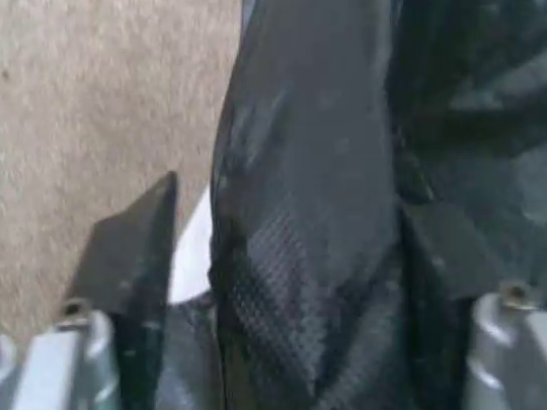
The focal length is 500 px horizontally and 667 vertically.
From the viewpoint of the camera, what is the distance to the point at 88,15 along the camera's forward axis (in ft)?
1.360

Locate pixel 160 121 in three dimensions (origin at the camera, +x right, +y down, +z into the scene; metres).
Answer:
(-0.099, -0.054, 0.422)

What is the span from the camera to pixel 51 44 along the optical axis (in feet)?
1.287

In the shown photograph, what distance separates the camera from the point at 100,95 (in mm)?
402

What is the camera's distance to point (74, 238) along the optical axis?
1.196 feet

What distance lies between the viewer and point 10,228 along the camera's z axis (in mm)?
344

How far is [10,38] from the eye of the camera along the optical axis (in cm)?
37.7

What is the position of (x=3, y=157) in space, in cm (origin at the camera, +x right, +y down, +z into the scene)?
(-20.3, -2.6, 35.2)

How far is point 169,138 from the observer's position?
1.387 feet

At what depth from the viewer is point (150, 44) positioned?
0.437 meters

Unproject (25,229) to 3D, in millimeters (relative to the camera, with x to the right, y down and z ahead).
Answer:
(-182, 14, 349)

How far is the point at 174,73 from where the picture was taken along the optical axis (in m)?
0.441
